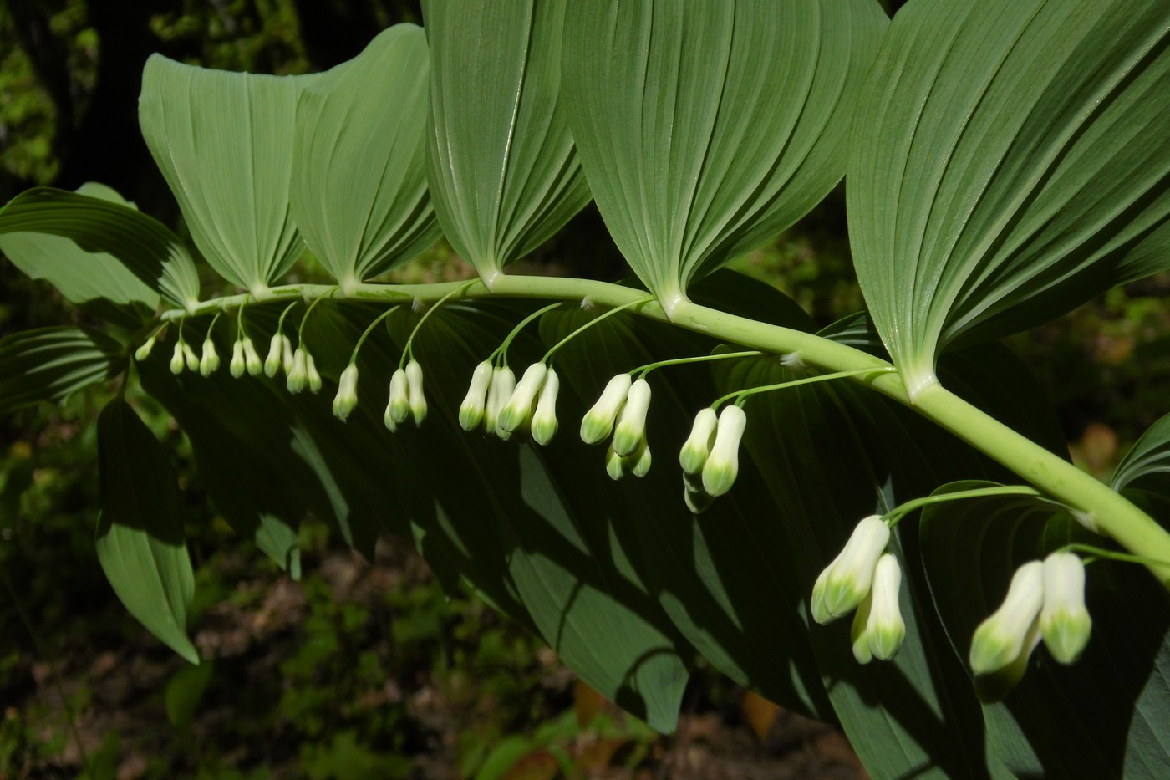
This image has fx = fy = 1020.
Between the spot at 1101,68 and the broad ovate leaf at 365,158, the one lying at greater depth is the broad ovate leaf at 365,158.
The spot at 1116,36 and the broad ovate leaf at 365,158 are 161 millimetres apart.
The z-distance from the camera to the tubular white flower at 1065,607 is 126 millimetres.
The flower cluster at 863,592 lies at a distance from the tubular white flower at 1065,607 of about 27 millimetres.
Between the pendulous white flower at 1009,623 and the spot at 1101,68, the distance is 79 millimetres.
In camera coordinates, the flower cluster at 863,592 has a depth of 143 millimetres.
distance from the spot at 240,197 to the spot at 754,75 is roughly 153 millimetres
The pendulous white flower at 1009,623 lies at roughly 127 millimetres from the camera.
